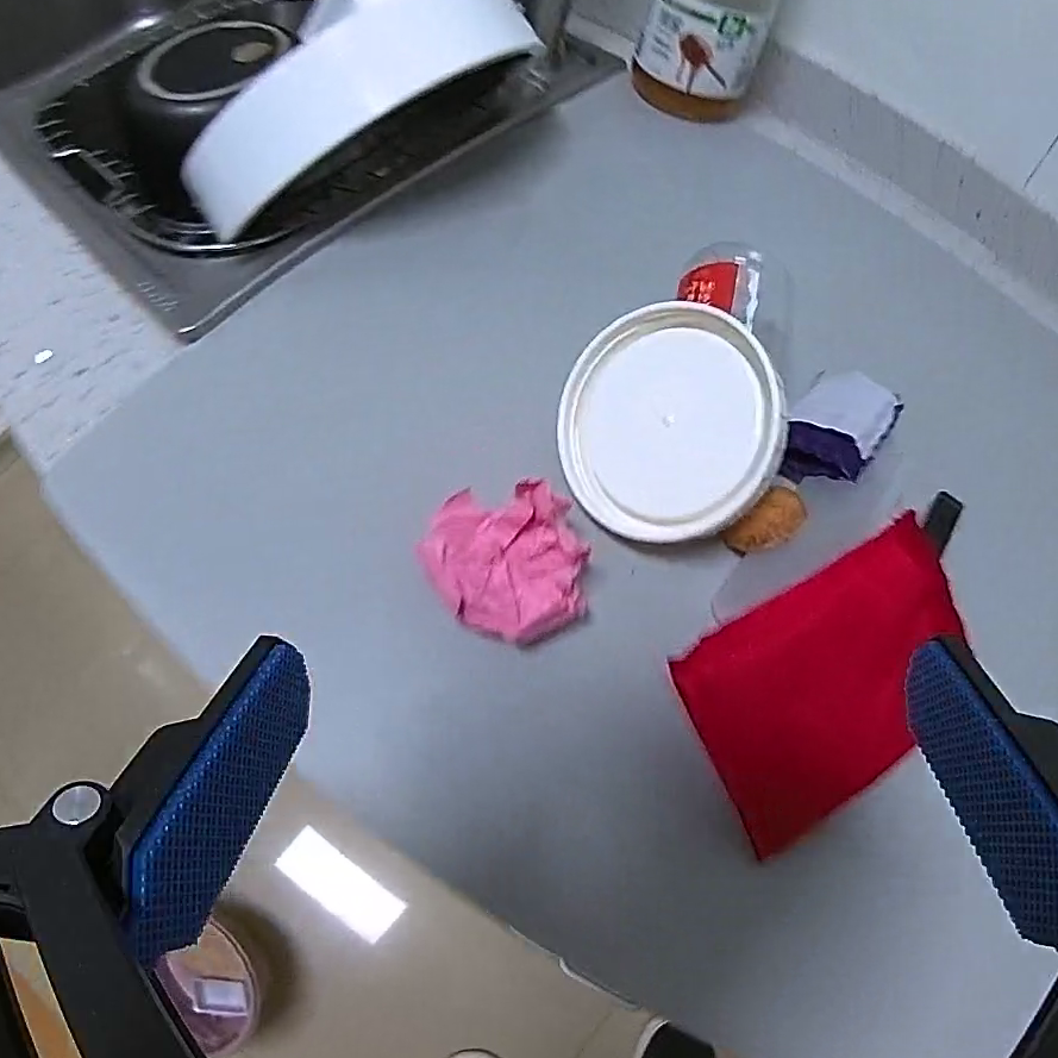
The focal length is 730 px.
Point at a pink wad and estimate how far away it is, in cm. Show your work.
Position in the image: (507, 562)
Edge pixels: (480, 500), (541, 640)
Size in the image = √((541 - 480)² + (640 - 500)²) = 153 px
True size ≈ 5.6 cm
Distance from the camera = focal length × true size / size in the image = 730 × 5.6 / 153 = 26.7 cm
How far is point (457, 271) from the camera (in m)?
0.369
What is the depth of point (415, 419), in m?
0.316
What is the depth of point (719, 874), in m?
0.238
